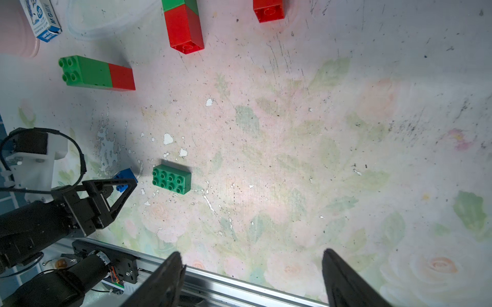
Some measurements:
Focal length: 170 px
In the gripper's frame, what is the left/right and up/down move toward the dark green oblong lego brick near [86, 73]?
A) left by 8.5in / up by 3.2in
B) right by 8.5in / down by 3.2in
C) left by 8.5in / down by 3.2in
D) right by 8.5in / up by 3.2in
A
Fingertips: closer than 7in to the small blue brick near [129, 173]?
A) Yes
B) No
B
How far ahead of the fingertips, in the direction they point, is the dark green oblong lego brick near [86, 73]?
A) 7.4in
B) 3.8in
A
